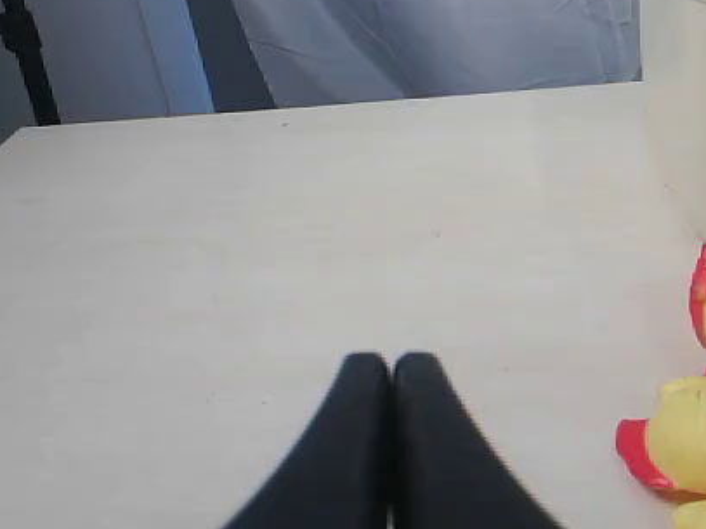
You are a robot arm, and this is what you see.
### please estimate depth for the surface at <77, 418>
0.426 m

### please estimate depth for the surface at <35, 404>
0.439 m

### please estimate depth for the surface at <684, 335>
0.408 m

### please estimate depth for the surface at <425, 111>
0.668 m

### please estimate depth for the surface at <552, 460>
0.359 m

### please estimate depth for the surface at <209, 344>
0.459 m

